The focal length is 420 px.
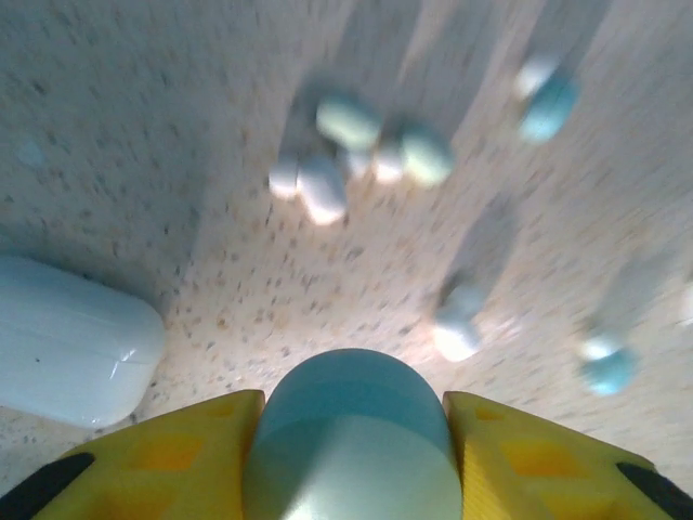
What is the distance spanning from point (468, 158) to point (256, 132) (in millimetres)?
76

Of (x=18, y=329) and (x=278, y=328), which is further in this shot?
(x=278, y=328)

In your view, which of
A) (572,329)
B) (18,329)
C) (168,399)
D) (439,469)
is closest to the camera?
(439,469)

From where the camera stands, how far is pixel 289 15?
0.133 metres

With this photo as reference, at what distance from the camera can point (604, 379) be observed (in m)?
0.170

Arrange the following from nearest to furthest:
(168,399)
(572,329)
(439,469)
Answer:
(439,469) < (168,399) < (572,329)

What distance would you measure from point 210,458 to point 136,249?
0.096 meters

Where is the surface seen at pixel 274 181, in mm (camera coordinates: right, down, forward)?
(-23, -25, 135)

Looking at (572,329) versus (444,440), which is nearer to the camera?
(444,440)

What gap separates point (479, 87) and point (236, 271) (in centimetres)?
10.7

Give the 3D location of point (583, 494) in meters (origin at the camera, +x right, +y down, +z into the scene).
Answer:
(0.030, 0.030, 0.054)

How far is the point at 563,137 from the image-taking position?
0.158 metres

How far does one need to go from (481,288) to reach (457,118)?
0.065 m

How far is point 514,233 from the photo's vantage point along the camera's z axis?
16.3cm

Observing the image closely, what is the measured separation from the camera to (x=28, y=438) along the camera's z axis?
0.145 metres

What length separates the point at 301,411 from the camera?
7.1cm

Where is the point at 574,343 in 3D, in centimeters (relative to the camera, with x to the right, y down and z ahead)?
(9.7, 3.6, 17.8)

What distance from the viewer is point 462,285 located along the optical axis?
0.163 meters

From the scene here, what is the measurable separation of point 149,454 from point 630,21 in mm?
201

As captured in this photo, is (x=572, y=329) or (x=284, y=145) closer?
(x=284, y=145)

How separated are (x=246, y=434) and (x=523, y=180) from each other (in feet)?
0.439

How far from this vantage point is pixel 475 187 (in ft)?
0.512

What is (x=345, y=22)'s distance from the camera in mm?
137
